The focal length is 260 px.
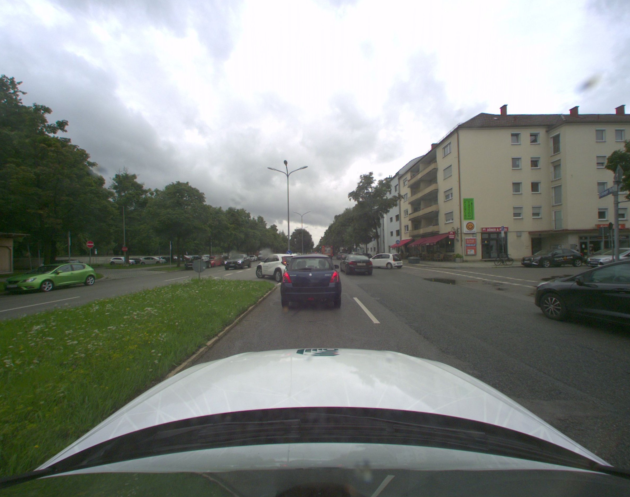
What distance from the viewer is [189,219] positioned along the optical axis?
31.5 m

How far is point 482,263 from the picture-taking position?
26066 mm

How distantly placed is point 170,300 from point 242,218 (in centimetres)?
4701

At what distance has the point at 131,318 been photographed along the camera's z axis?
5.15m

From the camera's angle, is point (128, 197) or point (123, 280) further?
point (128, 197)

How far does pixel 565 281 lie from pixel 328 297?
207 inches

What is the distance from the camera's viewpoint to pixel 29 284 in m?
12.6

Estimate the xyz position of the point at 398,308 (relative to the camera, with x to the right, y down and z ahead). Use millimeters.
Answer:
(2244, 1589, 6859)

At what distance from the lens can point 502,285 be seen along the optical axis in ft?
37.7

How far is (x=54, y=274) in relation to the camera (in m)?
13.7

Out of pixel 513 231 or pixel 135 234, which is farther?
pixel 135 234

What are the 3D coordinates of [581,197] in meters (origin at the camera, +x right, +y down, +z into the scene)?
(27.62, -5.24, 26.69)

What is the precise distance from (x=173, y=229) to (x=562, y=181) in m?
43.9

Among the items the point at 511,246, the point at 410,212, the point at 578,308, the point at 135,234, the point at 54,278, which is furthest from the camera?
the point at 410,212

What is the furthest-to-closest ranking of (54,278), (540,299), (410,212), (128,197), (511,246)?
(410,212) → (128,197) → (511,246) → (54,278) → (540,299)

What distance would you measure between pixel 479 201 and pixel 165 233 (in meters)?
36.8

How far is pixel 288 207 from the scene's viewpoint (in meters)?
26.7

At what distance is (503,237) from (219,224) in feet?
125

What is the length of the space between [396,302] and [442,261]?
2585cm

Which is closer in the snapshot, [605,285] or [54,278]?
[605,285]

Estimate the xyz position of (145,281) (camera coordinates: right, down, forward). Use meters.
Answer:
(-11.06, 2.16, 16.59)

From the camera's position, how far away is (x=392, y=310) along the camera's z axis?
6715 mm

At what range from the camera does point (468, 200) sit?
2832 centimetres
